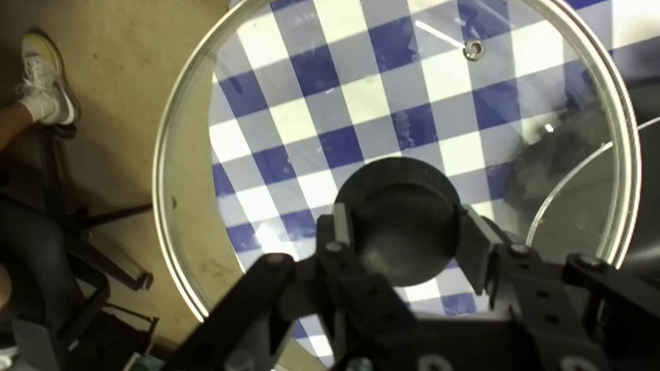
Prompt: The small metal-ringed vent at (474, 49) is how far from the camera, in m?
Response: Around 0.345 m

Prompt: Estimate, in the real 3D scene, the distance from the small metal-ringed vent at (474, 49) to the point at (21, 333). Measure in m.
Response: Around 1.221 m

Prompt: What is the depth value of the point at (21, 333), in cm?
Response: Around 96.8 cm

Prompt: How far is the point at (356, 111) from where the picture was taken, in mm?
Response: Around 386 mm

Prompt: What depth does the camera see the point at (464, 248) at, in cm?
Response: Around 15.4 cm

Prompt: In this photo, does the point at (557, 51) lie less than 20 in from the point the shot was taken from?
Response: Yes

